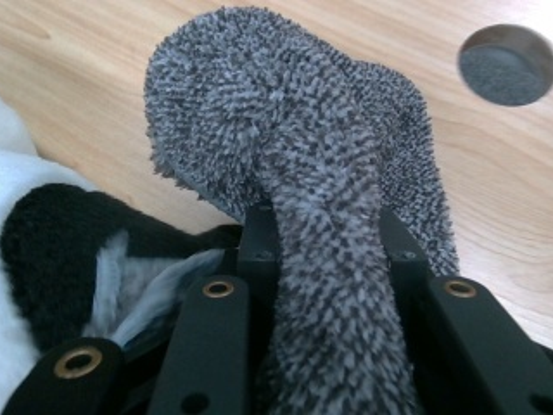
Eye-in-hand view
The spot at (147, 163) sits 8.0 in from the camera.
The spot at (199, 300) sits 2.7 in from the camera.
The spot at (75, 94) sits 8.7 in from the camera.
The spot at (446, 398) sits 2.4 in from the camera.
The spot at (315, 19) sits 8.4 in from the camera.
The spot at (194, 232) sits 7.5 in from the camera.
